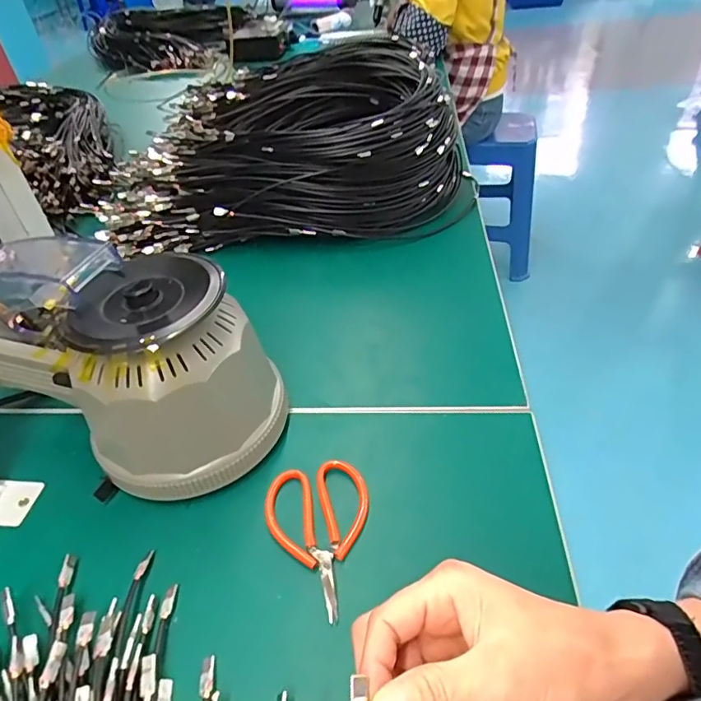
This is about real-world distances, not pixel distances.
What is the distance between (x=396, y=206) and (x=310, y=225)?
11.6 centimetres

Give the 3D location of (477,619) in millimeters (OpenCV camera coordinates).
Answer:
(55, 118, 221)

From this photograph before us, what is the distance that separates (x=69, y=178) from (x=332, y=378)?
0.663 metres

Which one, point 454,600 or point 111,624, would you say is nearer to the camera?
point 454,600

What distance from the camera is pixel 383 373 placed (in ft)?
1.609

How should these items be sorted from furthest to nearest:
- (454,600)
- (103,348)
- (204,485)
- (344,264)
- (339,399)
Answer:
(344,264)
(339,399)
(204,485)
(103,348)
(454,600)

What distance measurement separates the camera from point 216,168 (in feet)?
2.199

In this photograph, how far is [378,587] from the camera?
0.341 m

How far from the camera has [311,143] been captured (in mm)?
642

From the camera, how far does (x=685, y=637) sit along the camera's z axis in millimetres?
236

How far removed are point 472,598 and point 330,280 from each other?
0.441m

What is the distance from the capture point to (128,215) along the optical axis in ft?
2.301

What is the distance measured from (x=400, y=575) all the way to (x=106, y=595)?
0.654 feet

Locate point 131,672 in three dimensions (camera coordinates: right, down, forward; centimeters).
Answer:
(-12.9, 18.9, 29.8)

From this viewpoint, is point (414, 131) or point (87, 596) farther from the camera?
point (414, 131)

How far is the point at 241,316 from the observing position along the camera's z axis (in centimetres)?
39.2

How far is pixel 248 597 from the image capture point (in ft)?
1.135

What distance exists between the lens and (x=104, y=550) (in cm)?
37.3

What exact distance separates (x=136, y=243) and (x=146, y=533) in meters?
0.459

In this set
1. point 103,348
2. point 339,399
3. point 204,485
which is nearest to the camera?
point 103,348

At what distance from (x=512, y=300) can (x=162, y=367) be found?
177.8 cm

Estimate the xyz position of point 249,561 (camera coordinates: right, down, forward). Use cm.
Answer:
(-7.2, 15.0, 36.1)
